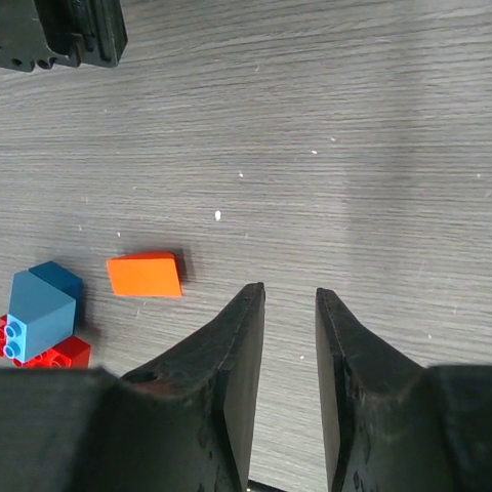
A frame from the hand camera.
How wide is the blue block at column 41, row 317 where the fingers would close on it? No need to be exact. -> Best guess: 4 centimeters.
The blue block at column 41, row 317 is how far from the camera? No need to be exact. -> I'd say 28 centimeters.
